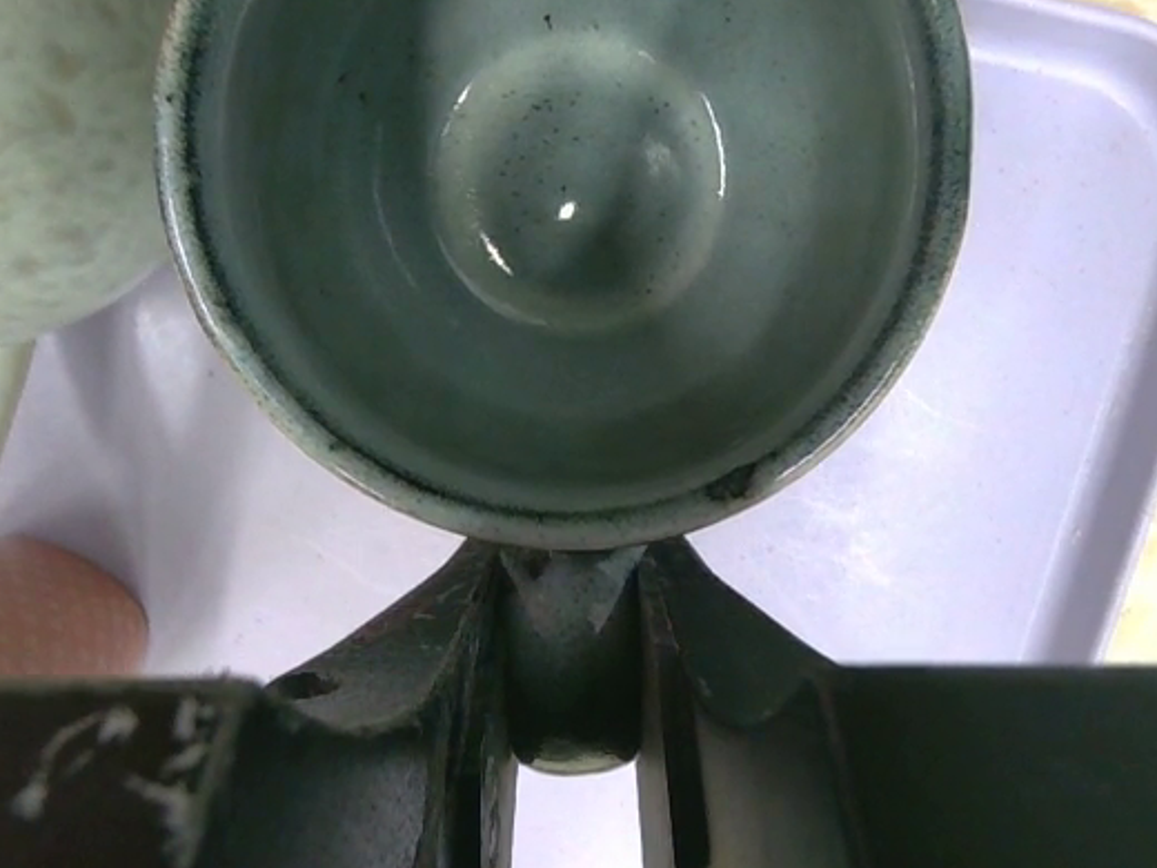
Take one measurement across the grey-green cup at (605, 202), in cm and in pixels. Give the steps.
True size ~ 7.6 cm
Edges: (163, 202), (964, 202)
Size in pixels = 964 - 163 = 801 px
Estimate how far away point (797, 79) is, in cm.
9.9
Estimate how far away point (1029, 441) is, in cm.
17.9
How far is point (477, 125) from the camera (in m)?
0.111
